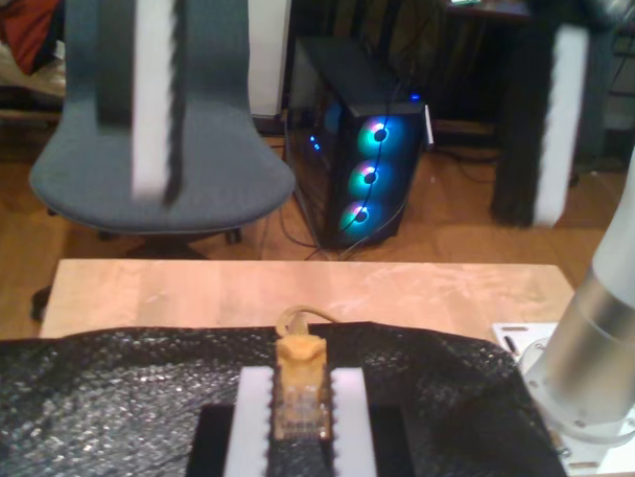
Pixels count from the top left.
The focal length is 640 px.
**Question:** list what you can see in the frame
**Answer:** A grey chair, a black PC tower with glowing fans, a wooden table with a black sheet, a yellowish cable connector, gripper fingers, and a white and metallic cylindrical piece on a plate at the right.

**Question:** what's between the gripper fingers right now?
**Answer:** a yellowish cable plug with a clear end

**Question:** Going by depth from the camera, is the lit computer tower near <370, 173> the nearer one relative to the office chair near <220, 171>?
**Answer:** No.

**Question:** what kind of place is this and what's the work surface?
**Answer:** It's an indoor room with a wood floor, and the work surface is a light wooden table partly covered by a shiny black sheet.

